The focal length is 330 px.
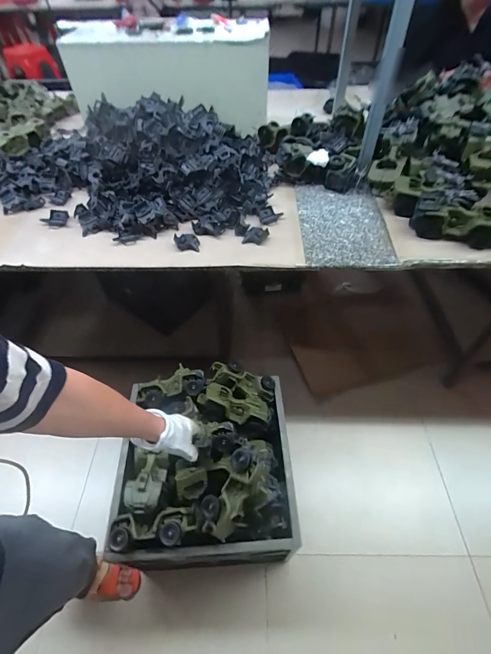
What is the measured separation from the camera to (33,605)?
527mm

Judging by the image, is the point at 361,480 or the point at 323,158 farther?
the point at 361,480

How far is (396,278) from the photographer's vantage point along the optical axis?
156.5 cm

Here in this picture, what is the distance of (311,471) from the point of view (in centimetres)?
113.5

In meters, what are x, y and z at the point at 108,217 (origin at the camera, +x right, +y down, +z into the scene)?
(-0.332, -0.266, 0.806)

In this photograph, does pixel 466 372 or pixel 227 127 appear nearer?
pixel 227 127

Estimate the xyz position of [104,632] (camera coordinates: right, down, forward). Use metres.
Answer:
(-0.363, 0.787, 0.857)

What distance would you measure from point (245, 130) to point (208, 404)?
34.68 inches

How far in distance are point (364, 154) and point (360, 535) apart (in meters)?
1.109

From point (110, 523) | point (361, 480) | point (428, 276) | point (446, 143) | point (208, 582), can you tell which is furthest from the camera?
point (428, 276)

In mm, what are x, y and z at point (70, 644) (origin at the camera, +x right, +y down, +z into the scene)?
(-434, 787, 825)

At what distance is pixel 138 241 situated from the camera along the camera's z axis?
0.793 m

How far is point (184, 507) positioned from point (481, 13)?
200.7 cm

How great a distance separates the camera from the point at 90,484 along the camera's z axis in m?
1.234

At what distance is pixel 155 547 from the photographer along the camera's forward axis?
708 mm

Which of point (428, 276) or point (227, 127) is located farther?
point (428, 276)

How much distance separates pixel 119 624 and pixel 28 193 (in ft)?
3.807

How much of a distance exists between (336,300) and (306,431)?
2.156 feet

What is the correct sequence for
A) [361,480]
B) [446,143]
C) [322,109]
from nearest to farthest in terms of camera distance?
[446,143]
[361,480]
[322,109]

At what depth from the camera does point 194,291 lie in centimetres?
141.9

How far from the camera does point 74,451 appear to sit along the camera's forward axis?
1.256m

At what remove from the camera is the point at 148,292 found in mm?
1440

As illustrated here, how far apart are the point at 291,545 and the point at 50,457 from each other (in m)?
0.971
